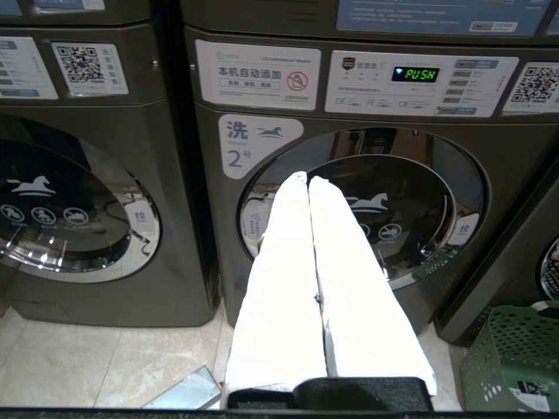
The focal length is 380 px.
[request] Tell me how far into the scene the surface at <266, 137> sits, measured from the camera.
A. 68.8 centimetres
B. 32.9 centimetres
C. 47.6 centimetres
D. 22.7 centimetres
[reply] A
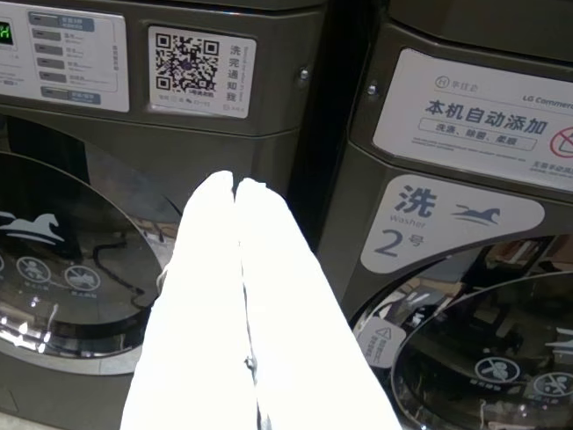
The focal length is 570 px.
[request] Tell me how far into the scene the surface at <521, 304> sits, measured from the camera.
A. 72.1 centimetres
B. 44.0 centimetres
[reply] A
